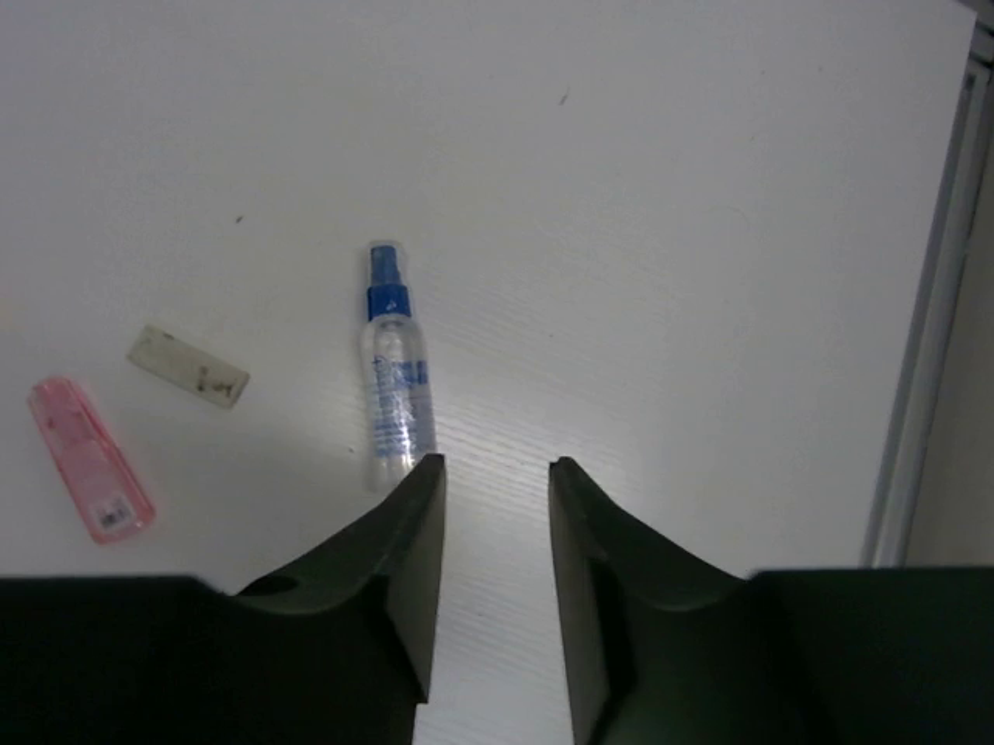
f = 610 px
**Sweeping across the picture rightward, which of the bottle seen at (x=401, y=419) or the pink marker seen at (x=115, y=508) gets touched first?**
the pink marker

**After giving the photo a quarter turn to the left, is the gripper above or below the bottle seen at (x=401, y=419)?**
above

